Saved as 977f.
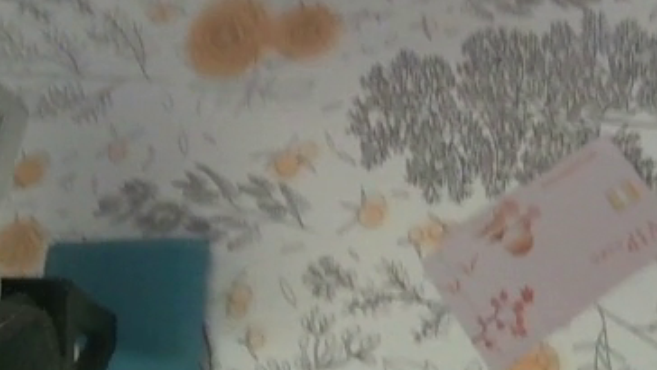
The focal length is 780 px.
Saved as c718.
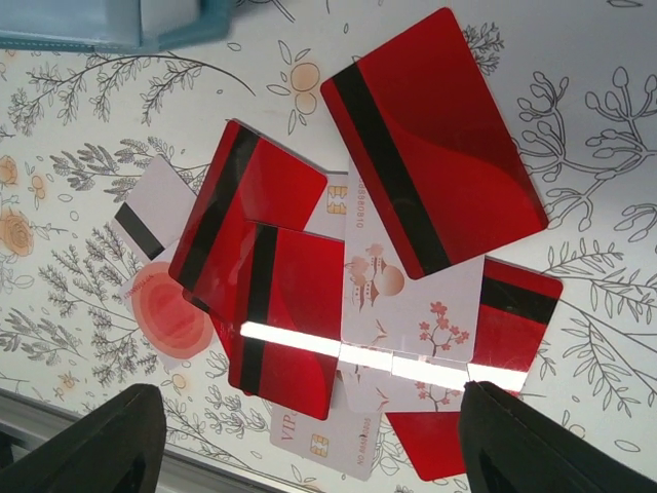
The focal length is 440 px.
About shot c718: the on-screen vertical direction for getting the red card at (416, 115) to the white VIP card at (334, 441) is down
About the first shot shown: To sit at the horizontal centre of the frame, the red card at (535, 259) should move left.
